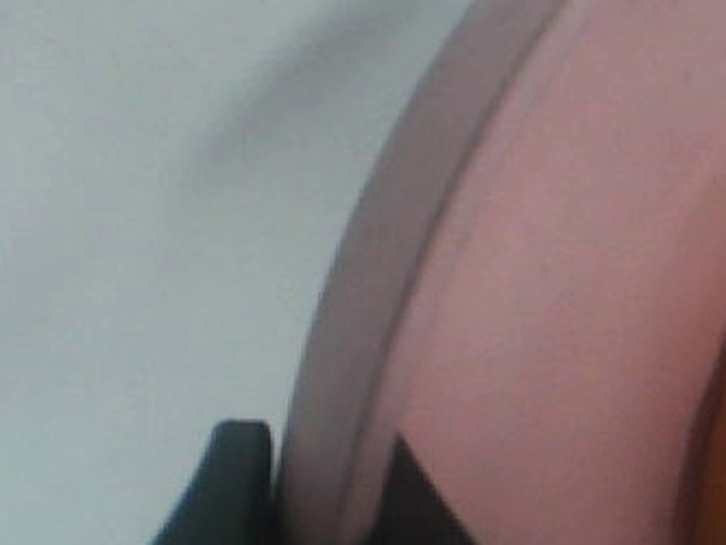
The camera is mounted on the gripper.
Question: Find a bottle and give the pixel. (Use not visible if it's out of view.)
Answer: not visible

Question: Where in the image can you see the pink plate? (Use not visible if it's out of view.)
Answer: [578, 236]

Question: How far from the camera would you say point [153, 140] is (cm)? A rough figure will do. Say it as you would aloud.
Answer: twenty-four centimetres

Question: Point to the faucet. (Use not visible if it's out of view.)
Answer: not visible

